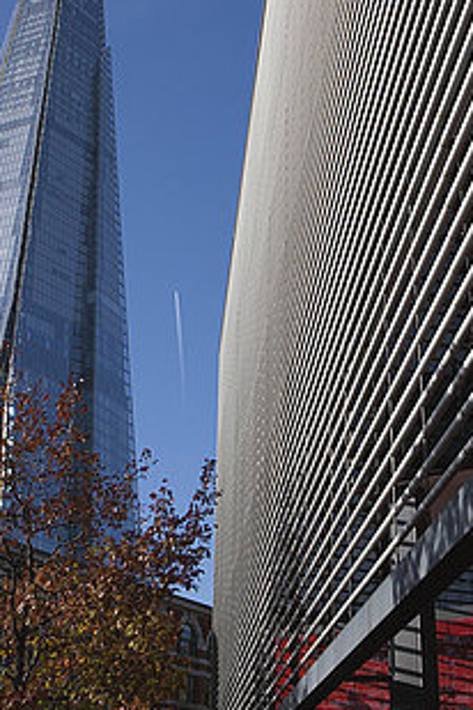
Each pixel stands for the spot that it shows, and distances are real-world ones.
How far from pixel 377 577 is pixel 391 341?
329 centimetres

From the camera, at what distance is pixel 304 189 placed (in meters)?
24.5

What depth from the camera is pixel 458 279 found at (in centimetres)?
1061

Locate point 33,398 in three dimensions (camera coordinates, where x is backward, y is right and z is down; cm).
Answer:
(-2751, -516, 111)

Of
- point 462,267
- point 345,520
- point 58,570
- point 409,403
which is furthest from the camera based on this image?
point 58,570

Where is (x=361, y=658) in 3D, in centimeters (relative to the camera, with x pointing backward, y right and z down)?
(-1509, 177, 428)

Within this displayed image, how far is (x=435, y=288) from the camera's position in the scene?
11.5m

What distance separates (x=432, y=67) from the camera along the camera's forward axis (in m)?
11.4

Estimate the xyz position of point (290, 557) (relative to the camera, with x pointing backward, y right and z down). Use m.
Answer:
(-24.08, 1.22, 4.54)

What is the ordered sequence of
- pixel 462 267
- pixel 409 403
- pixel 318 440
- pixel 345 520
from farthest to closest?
pixel 318 440 → pixel 345 520 → pixel 409 403 → pixel 462 267

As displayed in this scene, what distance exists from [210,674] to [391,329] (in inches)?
2793

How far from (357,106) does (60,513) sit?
12.8 meters

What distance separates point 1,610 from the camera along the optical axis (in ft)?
78.1

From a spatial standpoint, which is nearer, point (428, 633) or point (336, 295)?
point (428, 633)

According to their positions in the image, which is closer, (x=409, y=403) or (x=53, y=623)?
(x=409, y=403)

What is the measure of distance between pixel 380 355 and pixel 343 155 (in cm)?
565

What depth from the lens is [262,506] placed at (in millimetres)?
32614

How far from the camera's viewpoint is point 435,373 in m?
10.7

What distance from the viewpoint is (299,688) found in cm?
1910

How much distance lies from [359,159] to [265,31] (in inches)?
1117

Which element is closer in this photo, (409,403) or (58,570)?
(409,403)

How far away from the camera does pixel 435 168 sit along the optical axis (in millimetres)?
11177

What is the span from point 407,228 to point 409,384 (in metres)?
1.96
